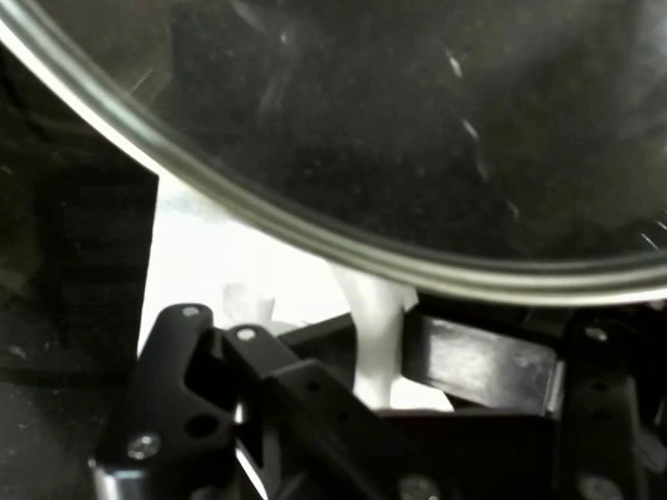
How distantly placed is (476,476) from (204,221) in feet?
0.39

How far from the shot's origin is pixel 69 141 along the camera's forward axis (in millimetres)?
153

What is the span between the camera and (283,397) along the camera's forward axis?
0.09m

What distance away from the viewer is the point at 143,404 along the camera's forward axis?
89mm

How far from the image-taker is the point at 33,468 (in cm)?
19.1

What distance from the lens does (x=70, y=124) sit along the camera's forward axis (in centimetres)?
15.1

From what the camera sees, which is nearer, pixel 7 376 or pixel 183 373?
pixel 183 373

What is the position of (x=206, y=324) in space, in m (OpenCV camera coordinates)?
(-0.030, 0.017, 0.116)

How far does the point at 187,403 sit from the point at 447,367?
0.07 m

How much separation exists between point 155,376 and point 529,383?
0.279ft

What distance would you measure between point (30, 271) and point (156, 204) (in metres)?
0.05

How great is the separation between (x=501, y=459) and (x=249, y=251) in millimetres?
109

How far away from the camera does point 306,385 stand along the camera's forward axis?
0.09m

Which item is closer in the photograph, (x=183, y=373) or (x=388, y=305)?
(x=183, y=373)

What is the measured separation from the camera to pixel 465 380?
13.2 centimetres

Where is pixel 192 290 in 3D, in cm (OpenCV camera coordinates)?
(-5.0, 1.4, 17.6)

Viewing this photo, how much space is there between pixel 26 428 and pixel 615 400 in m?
0.19

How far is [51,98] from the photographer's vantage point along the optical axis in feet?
0.48

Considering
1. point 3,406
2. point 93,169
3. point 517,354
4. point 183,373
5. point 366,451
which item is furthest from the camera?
point 3,406

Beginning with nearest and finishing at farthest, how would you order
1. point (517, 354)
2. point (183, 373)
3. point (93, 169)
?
point (183, 373)
point (517, 354)
point (93, 169)

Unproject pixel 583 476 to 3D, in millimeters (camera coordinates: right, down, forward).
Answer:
(35, 32, 75)

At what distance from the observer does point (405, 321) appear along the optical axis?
13.9 centimetres

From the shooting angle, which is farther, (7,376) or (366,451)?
(7,376)
